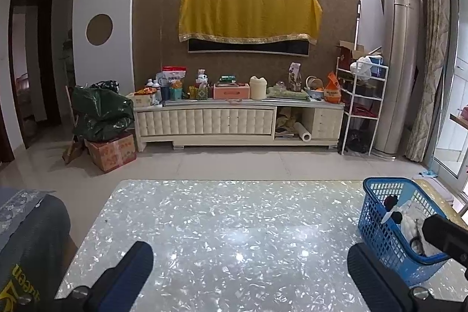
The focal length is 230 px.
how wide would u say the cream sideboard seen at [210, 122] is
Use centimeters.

Approx. 35.8 centimeters.

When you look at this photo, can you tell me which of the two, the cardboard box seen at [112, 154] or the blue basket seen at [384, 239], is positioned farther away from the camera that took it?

The cardboard box.

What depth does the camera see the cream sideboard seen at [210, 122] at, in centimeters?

Approx. 173.8 centimeters.

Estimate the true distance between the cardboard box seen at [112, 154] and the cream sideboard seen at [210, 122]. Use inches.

Approx. 31.5 inches.

